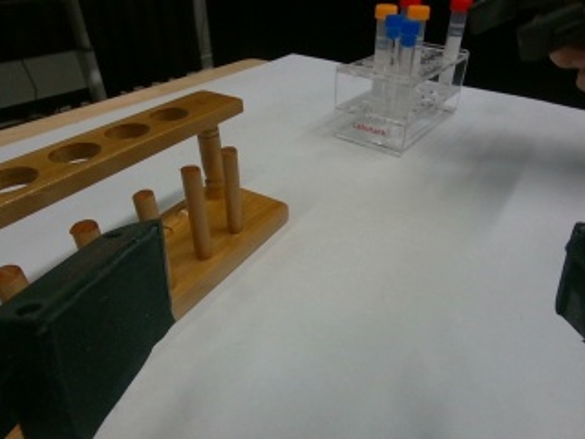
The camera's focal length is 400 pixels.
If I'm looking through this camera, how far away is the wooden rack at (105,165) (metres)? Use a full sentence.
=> The picture puts the wooden rack at (105,165) at a depth of 0.191m.
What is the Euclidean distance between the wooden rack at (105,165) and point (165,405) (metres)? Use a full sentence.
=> The distance from the wooden rack at (105,165) to point (165,405) is 0.112m.
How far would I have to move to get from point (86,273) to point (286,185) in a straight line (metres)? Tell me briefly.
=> A string stretched from point (86,273) to point (286,185) would measure 0.276m.
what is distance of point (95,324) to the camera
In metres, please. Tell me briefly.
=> The z-distance from the camera to point (95,324) is 0.065m.
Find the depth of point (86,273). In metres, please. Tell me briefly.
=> Point (86,273) is at a depth of 0.065m.
